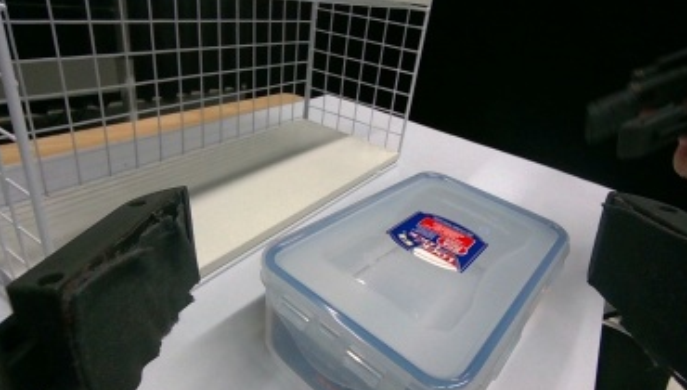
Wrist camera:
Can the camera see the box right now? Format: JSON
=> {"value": true}
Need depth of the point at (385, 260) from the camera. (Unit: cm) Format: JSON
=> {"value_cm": 22.6}
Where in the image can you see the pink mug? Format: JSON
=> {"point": null}
